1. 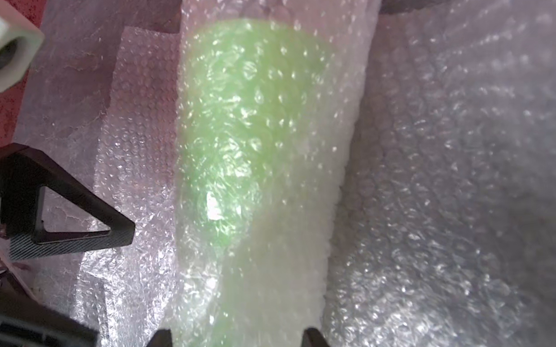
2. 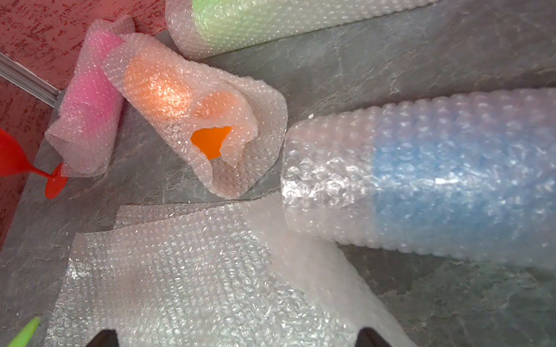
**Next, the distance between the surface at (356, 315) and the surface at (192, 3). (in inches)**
14.6 in

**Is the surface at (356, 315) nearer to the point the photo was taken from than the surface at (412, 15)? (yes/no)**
Yes

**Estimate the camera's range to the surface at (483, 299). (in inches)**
8.5 in

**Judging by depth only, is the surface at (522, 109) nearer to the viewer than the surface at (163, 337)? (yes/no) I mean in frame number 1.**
No

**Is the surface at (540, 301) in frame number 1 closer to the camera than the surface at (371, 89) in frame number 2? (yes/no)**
Yes

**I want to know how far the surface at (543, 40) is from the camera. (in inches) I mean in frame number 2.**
10.5 in

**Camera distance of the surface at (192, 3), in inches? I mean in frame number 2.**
14.7 in

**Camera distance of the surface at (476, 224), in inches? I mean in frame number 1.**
6.4 in

